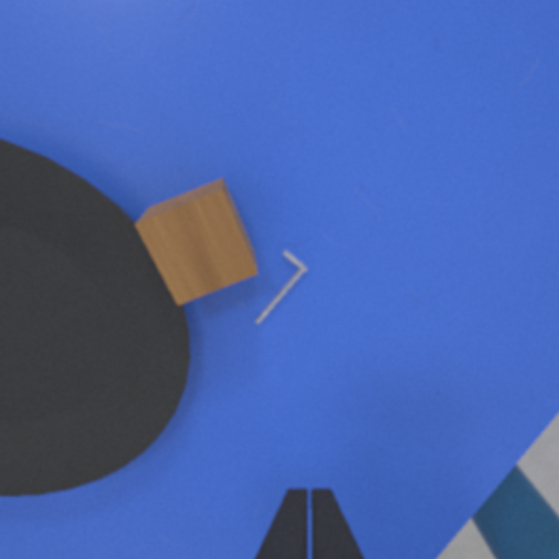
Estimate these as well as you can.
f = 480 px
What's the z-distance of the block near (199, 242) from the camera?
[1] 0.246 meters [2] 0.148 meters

[1]

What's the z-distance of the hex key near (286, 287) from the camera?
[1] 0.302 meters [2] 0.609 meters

[1]

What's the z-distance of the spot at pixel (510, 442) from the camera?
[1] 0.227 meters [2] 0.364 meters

[2]

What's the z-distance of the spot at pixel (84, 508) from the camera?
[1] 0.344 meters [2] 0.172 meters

[1]

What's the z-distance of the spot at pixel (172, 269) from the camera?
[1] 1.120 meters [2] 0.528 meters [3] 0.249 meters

[3]

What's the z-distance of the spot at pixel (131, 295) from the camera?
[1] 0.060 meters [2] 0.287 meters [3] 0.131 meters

[2]

